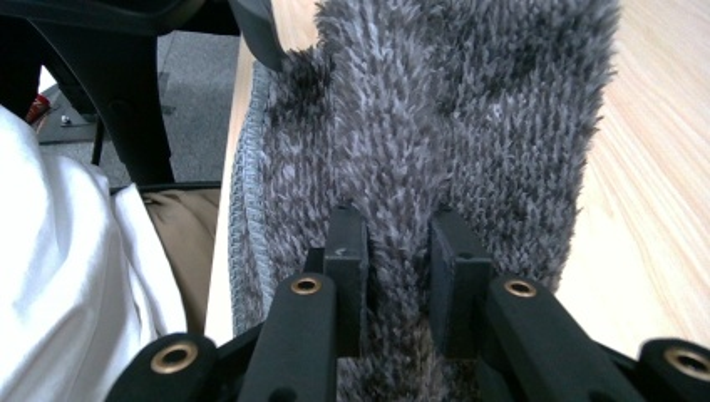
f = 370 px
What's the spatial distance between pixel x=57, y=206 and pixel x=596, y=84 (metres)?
Close to 0.335m.
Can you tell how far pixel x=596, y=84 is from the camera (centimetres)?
It's roughly 8.8cm from the lens.
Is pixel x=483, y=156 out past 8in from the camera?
nope
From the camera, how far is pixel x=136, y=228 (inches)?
Around 12.0in.
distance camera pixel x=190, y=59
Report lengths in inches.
I'd estimate 56.9in.
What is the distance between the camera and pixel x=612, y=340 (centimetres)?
19.5cm or so.
